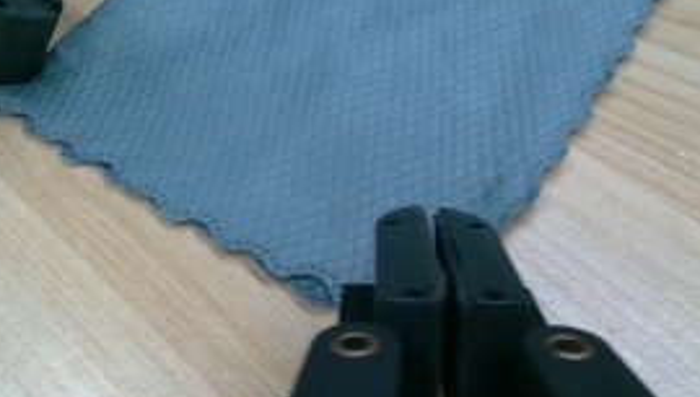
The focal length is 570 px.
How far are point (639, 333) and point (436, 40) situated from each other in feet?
0.28

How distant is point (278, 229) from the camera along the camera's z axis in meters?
0.12

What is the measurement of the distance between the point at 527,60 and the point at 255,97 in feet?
0.23

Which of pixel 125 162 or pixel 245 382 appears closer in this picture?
pixel 245 382

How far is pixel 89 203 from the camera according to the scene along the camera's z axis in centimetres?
13.0

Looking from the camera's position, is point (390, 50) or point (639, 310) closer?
point (639, 310)

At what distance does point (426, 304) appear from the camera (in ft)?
0.24

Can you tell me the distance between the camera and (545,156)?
0.419ft

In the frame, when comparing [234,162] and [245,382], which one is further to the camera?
[234,162]

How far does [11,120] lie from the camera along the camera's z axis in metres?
0.14

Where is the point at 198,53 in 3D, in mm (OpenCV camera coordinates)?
(-39, -38, 153)

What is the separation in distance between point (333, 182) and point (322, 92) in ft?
0.09

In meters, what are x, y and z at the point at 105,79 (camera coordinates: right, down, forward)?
(-0.062, -0.030, 0.150)

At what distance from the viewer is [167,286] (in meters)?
0.12

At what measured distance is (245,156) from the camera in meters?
0.13

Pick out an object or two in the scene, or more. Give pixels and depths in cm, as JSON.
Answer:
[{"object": "cloth", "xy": [353, 71], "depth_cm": 14.5}]

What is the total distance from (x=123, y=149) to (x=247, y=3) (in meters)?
0.06

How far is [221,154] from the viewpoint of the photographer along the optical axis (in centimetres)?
13.4
